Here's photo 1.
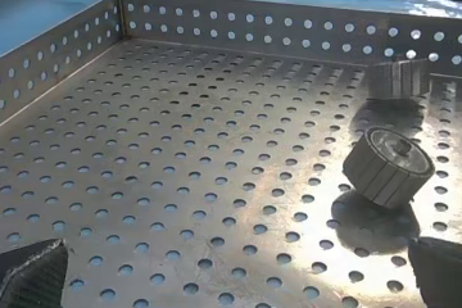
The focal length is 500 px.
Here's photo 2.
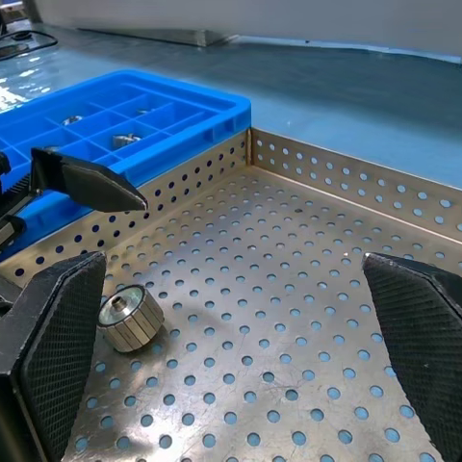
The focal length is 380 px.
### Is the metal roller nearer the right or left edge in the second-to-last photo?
right

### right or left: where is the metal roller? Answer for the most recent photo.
left

